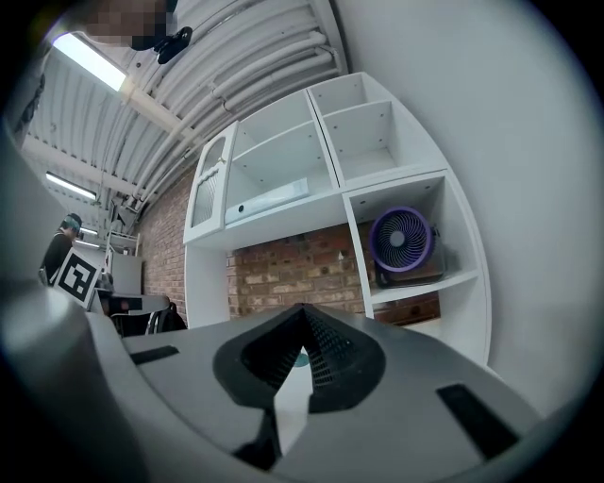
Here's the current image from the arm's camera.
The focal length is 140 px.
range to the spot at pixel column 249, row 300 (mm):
749
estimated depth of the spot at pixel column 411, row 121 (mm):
307
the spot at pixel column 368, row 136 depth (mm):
506
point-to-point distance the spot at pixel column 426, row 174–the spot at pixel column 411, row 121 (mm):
212
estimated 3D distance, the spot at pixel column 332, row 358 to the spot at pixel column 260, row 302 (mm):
758
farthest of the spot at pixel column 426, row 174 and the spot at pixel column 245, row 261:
spot at pixel column 245, row 261
